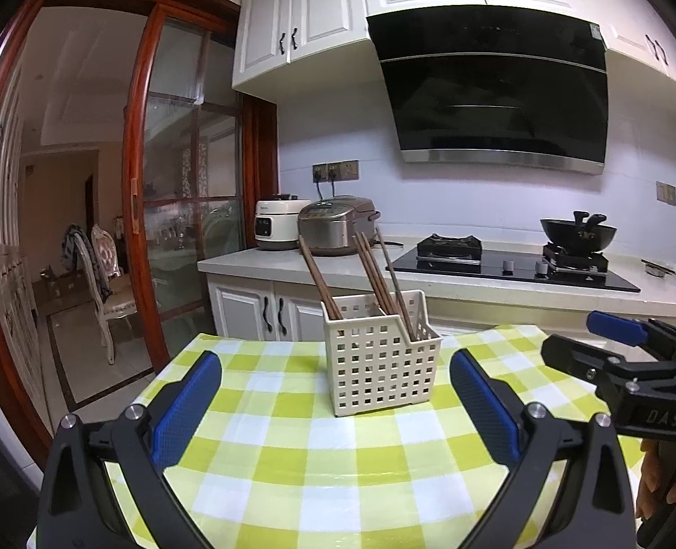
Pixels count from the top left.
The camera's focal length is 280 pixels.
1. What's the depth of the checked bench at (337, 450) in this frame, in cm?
around 28.0 centimetres
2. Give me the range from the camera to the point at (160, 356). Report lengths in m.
around 0.995 metres
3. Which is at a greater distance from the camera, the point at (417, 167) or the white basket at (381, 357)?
the point at (417, 167)
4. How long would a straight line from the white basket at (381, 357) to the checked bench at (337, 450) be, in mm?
around 129 millimetres
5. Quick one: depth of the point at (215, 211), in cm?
around 130.6 centimetres
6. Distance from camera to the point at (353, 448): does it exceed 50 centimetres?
no
